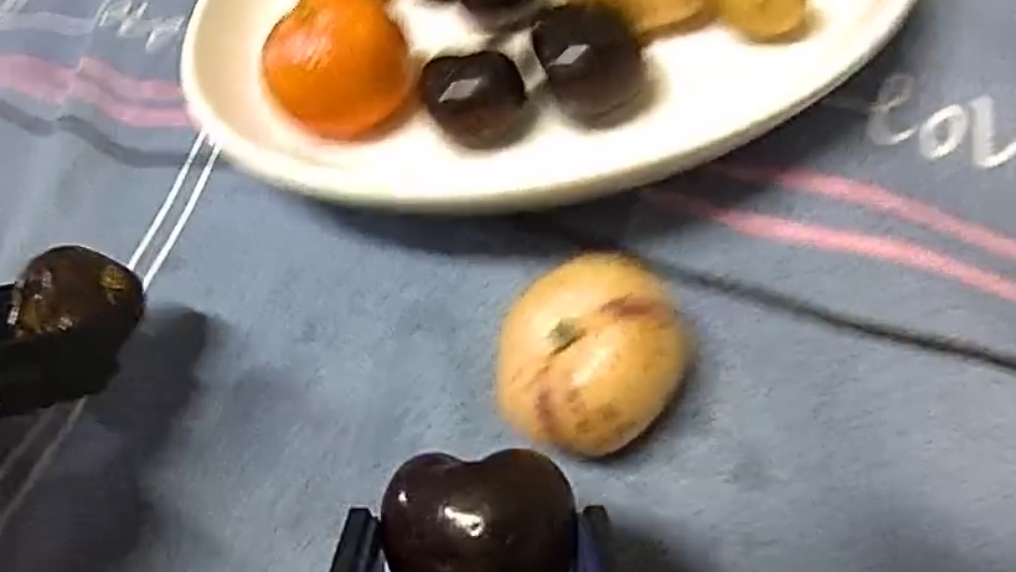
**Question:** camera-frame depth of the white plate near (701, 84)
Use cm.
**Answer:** 19.7 centimetres

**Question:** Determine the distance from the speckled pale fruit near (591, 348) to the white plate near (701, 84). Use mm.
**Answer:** 96 millimetres

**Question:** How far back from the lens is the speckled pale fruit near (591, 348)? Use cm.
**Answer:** 14.7 centimetres

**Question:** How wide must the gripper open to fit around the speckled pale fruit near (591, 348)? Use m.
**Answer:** 0.038 metres

